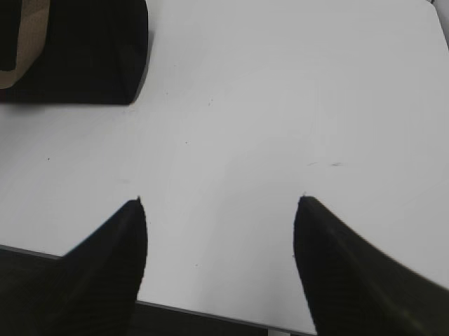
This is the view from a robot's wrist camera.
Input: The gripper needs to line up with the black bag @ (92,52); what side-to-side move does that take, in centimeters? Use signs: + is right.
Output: -13.5
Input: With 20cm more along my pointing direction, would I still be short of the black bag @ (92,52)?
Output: Yes.
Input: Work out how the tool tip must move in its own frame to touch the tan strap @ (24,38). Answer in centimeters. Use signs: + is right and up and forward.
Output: -19.1, 3.6, 26.7
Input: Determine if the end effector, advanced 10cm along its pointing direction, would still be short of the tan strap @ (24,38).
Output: Yes.
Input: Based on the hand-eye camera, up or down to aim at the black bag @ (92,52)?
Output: up
